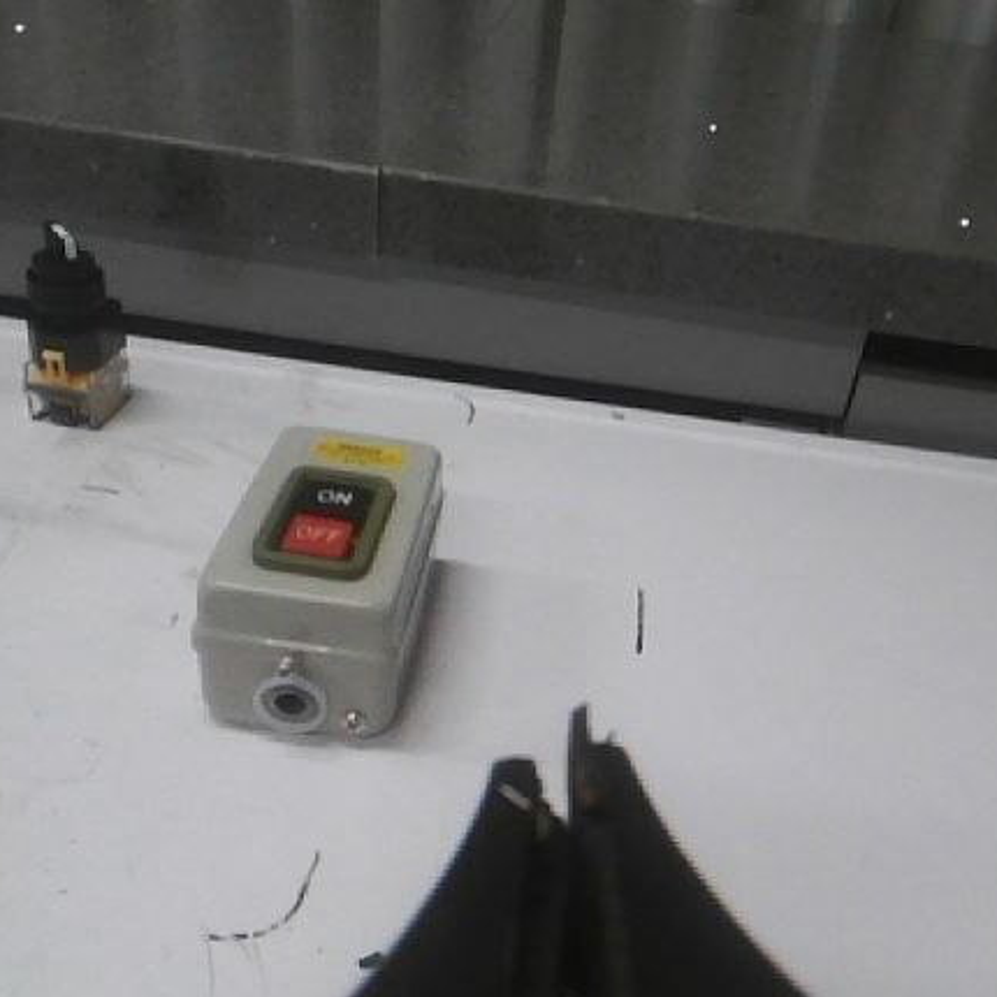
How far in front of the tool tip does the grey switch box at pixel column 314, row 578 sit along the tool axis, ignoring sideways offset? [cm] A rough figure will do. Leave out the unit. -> 19
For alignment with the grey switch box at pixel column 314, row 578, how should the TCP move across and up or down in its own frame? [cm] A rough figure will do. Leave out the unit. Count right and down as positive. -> [-7, 5]
